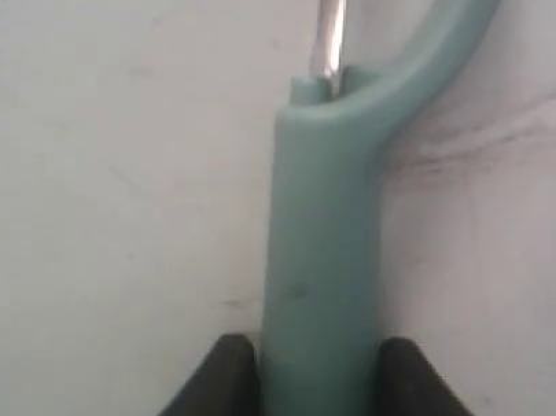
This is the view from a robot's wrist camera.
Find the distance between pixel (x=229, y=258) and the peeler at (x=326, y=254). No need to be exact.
2 centimetres
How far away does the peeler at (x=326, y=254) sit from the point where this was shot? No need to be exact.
10 centimetres
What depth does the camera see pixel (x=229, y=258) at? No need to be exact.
12 centimetres
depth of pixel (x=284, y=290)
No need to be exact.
10 centimetres
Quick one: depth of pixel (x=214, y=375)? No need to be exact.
10 centimetres
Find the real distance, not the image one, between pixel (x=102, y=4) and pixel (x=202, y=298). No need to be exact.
5 centimetres
